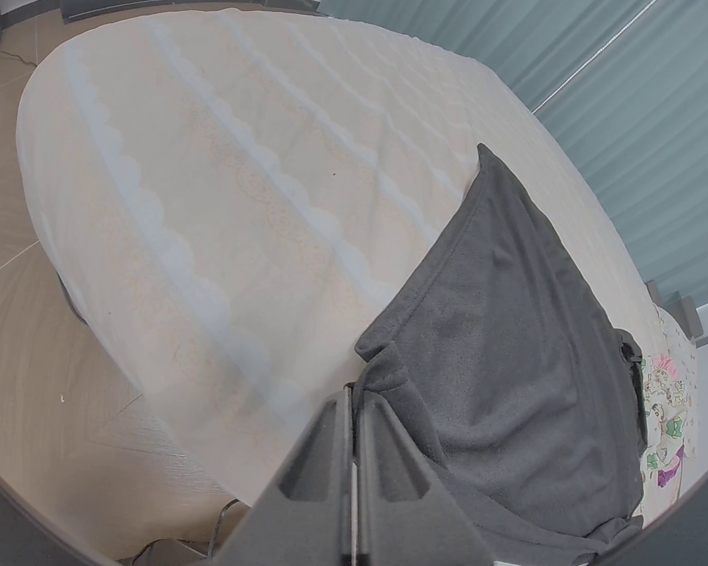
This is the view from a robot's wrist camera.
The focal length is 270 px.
farther from viewpoint the point at [165, 225] vs the point at [436, 101] ... The point at [436, 101].
the point at [528, 371] z-depth ... 18.3 cm.
depth reading for the point at [290, 64] ... 20.0 cm.
depth order the point at [539, 223] vs the point at [435, 260] - farther ... The point at [539, 223].
the point at [479, 65] distance to camera ... 80.1 cm.
estimated 3D distance, the point at [290, 64] to the point at [528, 371] ... 34.1 cm.
